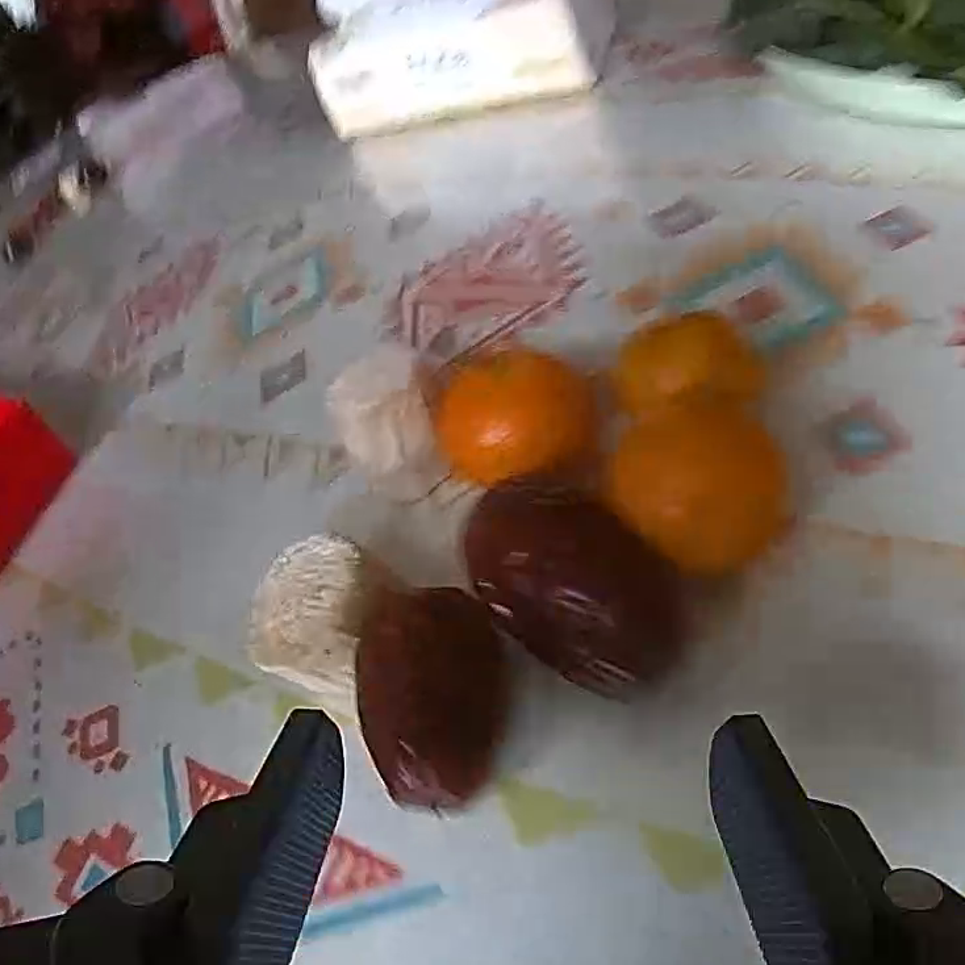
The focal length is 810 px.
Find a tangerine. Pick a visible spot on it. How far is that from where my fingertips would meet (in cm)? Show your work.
Where the fingertips would meet: pixel (527, 740), depth ~ 12.9 cm
Tangerine: pixel (516, 409), depth ~ 17.4 cm
Ahead = object depth - fingertip depth = 17.4 - 12.9 = 4.5 cm
Right of the fingertips ~ -0.2 cm
Down from the fingertips ~ -6.0 cm
Total distance = sqrt(ahead**2 + right**2 + down**2) = sqrt(4.5**2 + (-0.2)**2 + (-6.0)**2) = 7.5 cm
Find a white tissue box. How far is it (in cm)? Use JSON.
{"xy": [464, 46], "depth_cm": 32.8}
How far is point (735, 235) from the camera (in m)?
0.234
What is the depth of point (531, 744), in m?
0.153
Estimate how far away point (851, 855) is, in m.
0.082
